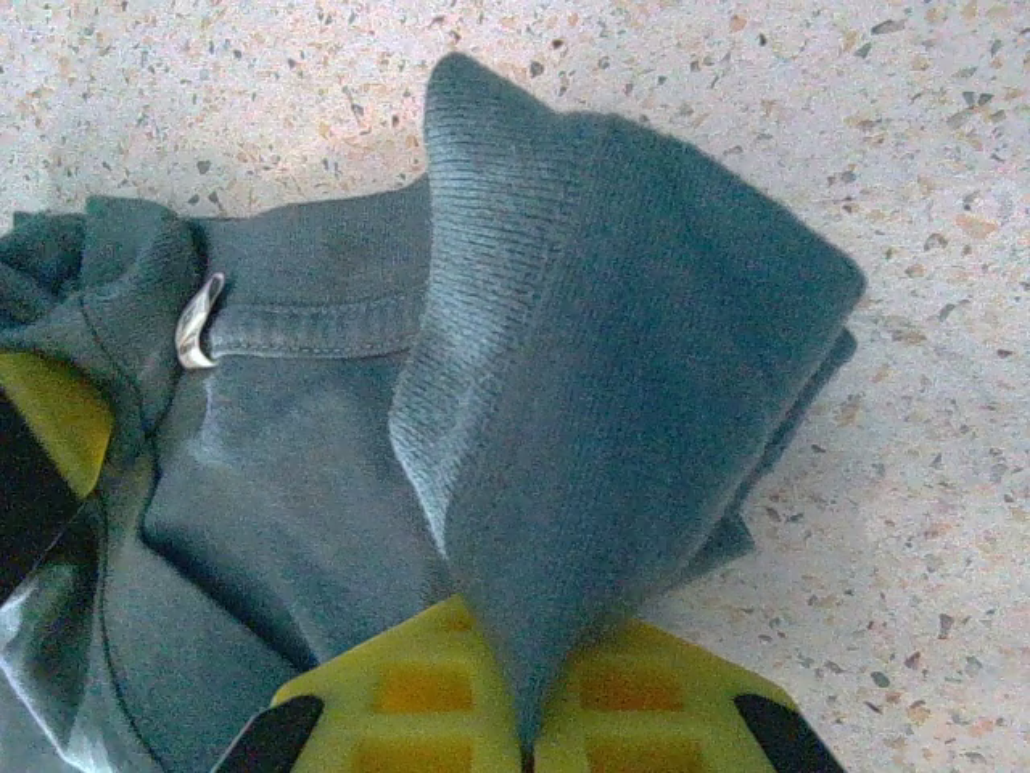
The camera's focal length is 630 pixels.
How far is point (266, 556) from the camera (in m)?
0.146
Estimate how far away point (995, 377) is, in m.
0.110
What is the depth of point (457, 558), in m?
0.075
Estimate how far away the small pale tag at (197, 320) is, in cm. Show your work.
True size ≈ 2.1 cm
Opposite edges: (193, 370), (201, 287)
Size in pixels = √((201 − 193)² + (370 − 287)²) = 83 px
Depth = focal length × true size / size in pixels = 630 × 2.1 / 83 = 15.9 cm
